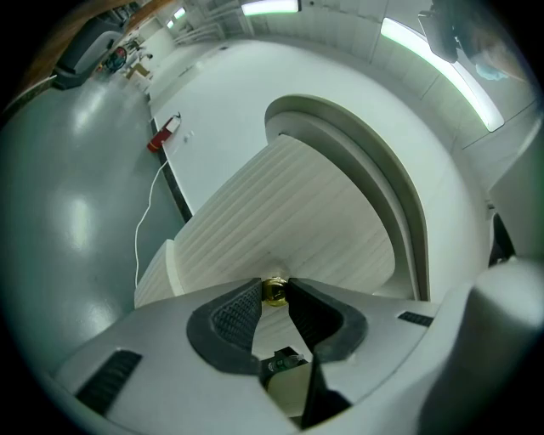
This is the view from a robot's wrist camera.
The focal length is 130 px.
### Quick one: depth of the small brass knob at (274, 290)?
8.4 centimeters

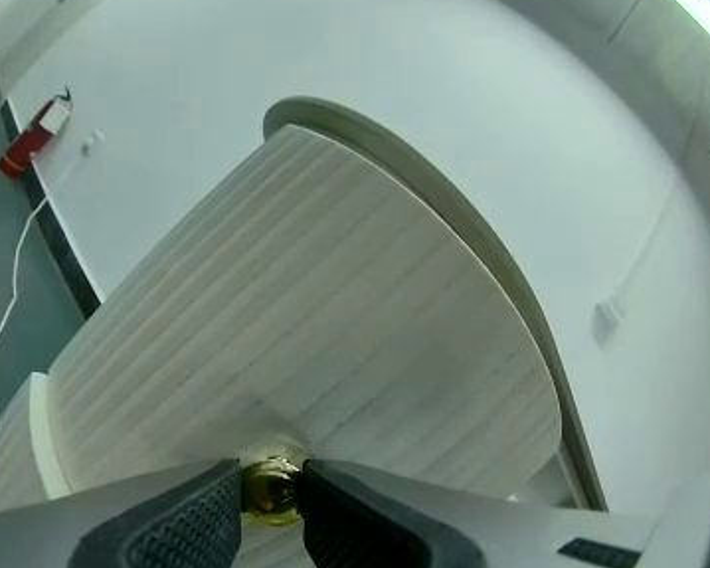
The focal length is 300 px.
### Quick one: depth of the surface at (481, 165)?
89.8 centimeters

